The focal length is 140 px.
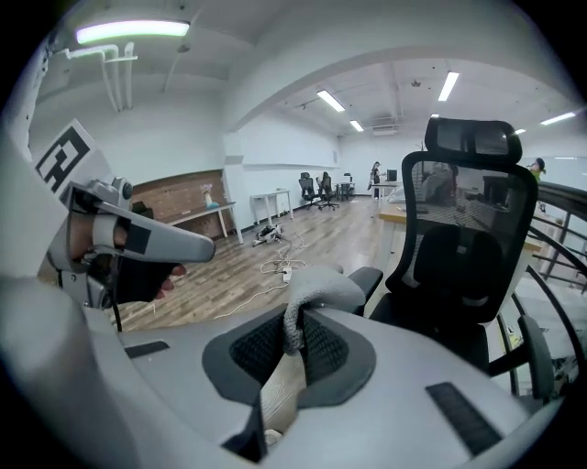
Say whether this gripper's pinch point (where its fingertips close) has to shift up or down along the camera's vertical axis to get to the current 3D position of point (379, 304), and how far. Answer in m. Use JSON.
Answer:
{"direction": "down", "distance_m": 0.217}

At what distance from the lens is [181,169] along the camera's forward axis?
1844mm

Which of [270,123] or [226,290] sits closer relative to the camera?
[226,290]

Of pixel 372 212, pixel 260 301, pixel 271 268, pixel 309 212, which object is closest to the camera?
pixel 260 301

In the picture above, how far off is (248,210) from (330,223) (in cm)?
185.8

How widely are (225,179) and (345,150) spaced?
5.34 metres

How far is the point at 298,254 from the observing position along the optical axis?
182.6cm

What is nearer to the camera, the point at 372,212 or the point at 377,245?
the point at 377,245

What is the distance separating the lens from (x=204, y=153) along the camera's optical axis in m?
2.07

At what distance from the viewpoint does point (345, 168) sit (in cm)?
566.3

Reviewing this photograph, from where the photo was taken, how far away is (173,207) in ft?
6.48

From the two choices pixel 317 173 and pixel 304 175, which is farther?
pixel 317 173

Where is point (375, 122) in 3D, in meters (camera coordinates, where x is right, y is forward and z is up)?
(3.138, 4.001, 4.421)

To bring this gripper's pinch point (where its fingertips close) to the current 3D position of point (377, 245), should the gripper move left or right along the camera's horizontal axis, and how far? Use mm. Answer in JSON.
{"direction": "right", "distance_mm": 1163}

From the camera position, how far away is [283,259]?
5.713 feet

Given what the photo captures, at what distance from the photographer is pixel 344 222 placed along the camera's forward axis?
285.1 cm

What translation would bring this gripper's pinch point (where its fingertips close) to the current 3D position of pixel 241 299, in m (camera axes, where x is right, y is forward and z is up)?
(-0.475, 1.044, -0.532)

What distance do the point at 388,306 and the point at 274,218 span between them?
3.55m

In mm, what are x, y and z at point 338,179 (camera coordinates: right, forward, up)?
(2047, 5976, 2597)

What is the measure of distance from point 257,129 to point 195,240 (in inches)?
145.64

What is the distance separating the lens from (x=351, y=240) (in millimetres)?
2015

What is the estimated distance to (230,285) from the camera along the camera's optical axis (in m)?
1.35

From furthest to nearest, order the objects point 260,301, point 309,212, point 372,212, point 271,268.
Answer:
point 309,212, point 372,212, point 271,268, point 260,301

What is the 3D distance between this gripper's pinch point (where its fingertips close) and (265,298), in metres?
1.19

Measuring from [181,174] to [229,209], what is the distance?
119.4cm

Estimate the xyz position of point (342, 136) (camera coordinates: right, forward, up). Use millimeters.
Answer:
(2134, 5206, 4422)

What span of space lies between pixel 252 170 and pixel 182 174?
151.2 cm
